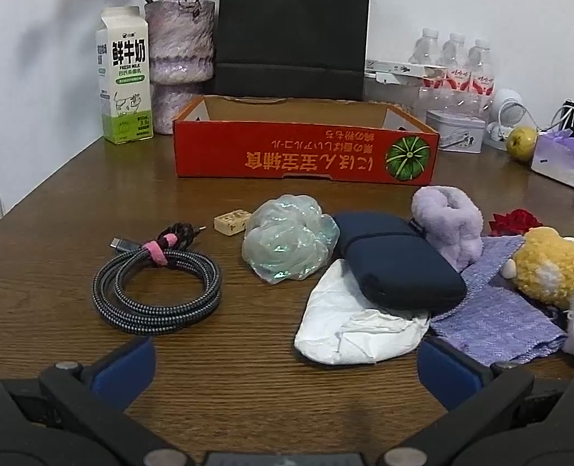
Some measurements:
Question: What's the range from the camera to pixel (x=268, y=73)?
Answer: It's about 0.658 m away.

Question: What's the range from the camera to pixel (x=185, y=172)?
Answer: It's about 0.484 m away.

Question: What's the range from the camera to pixel (x=465, y=207)?
Answer: It's about 0.289 m away.

Question: What's the range from the camera to pixel (x=370, y=231)?
Answer: It's about 0.302 m away.

Question: What's the range from the camera to pixel (x=418, y=199)?
Answer: It's about 0.322 m away.

Question: What's the range from the camera to pixel (x=396, y=11)?
Answer: It's about 0.715 m away.

Question: Between pixel (x=370, y=231) and pixel (x=418, y=199), how far is it?
Answer: Somewhere around 0.055 m.

